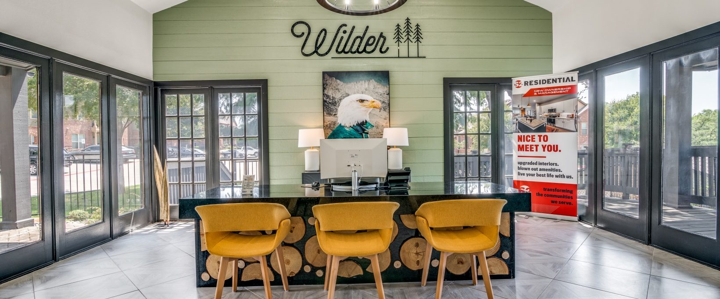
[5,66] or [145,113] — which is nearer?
[5,66]

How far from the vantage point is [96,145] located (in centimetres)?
377

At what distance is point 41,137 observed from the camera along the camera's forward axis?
10.1ft

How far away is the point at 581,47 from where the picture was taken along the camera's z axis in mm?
4387

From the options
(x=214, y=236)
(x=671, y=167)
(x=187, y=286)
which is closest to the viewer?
(x=214, y=236)

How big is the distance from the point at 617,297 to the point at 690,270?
1.16 meters

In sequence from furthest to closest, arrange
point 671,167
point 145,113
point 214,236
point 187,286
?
point 145,113 > point 671,167 > point 187,286 > point 214,236

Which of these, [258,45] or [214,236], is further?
[258,45]

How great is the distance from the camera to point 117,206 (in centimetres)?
409

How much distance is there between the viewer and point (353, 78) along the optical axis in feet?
15.5

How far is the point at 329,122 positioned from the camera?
15.5ft

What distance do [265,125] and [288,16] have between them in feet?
5.57

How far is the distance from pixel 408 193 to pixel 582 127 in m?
3.42

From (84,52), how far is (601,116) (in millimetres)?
6471

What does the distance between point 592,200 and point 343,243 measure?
3980mm

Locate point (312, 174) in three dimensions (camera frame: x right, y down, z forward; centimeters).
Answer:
(-66, 34, 431)

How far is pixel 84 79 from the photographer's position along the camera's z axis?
3652 millimetres

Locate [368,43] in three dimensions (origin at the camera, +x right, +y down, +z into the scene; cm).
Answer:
(13, -161, 473)

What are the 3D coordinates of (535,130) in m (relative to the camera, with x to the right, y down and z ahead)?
(2.55, -0.27, 4.52)

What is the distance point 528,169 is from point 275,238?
3945 millimetres

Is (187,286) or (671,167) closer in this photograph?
(187,286)

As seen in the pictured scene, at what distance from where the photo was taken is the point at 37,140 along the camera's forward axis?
306 cm

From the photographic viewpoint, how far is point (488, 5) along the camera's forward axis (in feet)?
15.8
